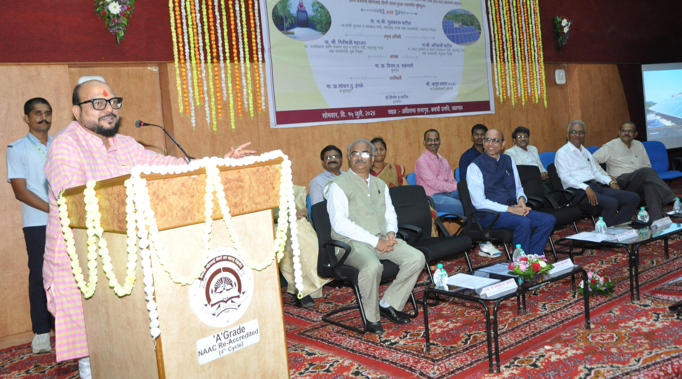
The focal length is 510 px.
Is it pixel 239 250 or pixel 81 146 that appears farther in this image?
pixel 81 146

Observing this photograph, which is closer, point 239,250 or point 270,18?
point 239,250

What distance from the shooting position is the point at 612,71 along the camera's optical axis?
9.04m

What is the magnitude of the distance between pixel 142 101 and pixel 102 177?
117 inches

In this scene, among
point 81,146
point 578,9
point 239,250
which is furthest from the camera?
point 578,9

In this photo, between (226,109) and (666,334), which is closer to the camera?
(666,334)

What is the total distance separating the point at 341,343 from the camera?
338 cm

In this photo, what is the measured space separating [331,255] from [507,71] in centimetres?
520

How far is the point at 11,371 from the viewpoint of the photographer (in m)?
3.36

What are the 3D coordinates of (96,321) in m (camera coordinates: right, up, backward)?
(-1.02, -0.55, -2.12)

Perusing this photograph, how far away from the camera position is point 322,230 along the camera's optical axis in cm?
378

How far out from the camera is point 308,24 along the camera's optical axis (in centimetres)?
574

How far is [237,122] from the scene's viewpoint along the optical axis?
542 cm

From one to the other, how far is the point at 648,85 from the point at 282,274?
26.2ft

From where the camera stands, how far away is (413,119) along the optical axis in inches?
261

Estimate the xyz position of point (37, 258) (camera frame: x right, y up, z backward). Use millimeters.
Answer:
(-2297, -526, -3832)

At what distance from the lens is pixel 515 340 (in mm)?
3188

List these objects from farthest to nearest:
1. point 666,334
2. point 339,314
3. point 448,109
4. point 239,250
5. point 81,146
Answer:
point 448,109 > point 339,314 > point 666,334 > point 81,146 > point 239,250

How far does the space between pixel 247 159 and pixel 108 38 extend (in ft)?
11.8

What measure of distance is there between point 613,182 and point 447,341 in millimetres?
3932

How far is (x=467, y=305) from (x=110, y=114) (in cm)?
289

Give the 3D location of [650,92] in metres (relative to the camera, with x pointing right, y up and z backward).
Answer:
(5.58, 1.74, -9.12)

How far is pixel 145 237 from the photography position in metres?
1.66
